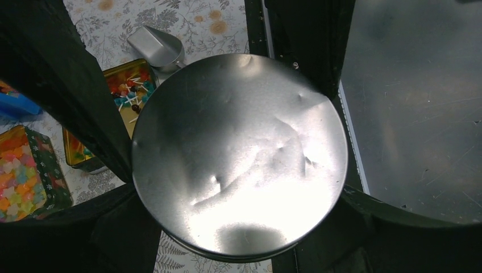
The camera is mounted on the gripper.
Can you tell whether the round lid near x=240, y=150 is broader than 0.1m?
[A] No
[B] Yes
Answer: A
